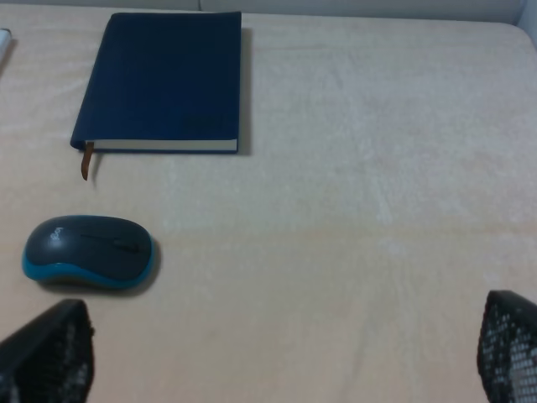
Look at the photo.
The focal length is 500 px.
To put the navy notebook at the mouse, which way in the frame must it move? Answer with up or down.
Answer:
down
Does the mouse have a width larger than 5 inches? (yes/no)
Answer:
no
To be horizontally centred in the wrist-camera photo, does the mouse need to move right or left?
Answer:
right
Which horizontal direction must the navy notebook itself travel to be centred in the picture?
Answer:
right
